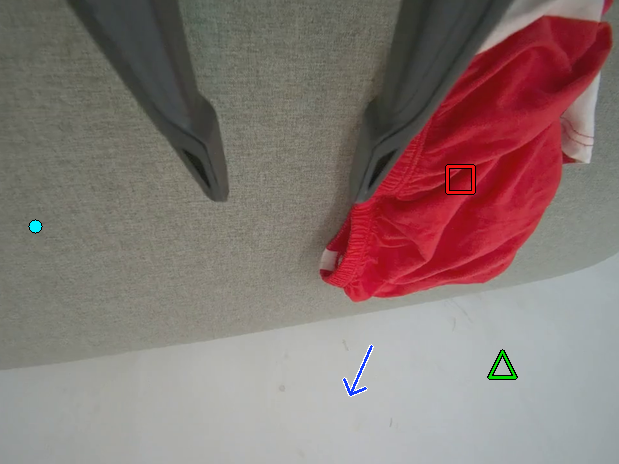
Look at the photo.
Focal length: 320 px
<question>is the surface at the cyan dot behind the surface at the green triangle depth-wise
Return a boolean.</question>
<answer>false</answer>
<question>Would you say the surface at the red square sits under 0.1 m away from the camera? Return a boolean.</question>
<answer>false</answer>
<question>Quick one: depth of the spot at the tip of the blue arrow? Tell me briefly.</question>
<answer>That's 0.506 m.</answer>
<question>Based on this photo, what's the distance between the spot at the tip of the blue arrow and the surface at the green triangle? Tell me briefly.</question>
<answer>My estimate is 0.294 m.</answer>
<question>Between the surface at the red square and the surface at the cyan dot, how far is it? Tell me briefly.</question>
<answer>~0.261 m</answer>
